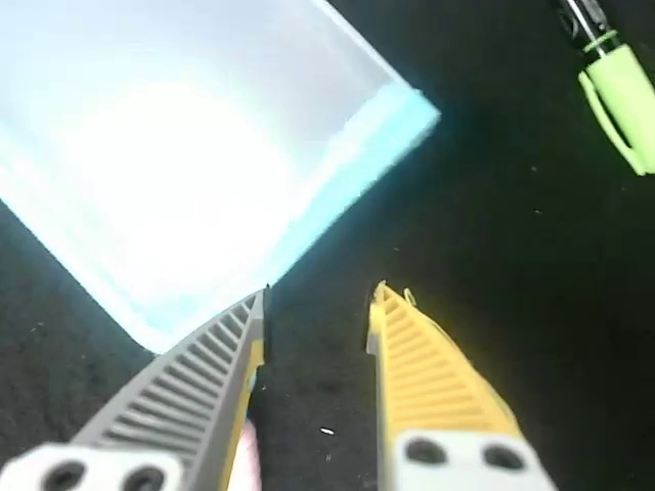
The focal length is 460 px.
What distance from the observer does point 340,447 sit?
7.02 inches

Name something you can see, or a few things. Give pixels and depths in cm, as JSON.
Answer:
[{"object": "translucent blue-rimmed pouch", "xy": [185, 153], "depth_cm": 18.7}]

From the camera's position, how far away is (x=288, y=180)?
179 mm

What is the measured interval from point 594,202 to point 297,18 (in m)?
0.12

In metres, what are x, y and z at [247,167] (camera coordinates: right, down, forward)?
(-0.027, -0.028, 0.182)

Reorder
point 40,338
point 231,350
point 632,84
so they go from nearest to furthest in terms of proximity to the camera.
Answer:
point 231,350 < point 632,84 < point 40,338

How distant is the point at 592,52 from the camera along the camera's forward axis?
0.16 m

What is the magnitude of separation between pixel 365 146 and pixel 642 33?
0.10 m

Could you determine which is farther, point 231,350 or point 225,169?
point 225,169

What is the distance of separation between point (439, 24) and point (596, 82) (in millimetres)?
57

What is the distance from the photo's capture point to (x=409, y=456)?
2.99 inches

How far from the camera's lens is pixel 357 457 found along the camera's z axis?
0.18 metres

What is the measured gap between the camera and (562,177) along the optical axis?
0.16 meters

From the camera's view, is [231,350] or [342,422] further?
[342,422]

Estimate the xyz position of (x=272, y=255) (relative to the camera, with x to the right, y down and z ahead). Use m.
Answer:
(-0.017, 0.006, 0.181)

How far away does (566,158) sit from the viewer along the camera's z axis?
162 millimetres

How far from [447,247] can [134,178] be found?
128mm

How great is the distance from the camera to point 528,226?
0.17 m
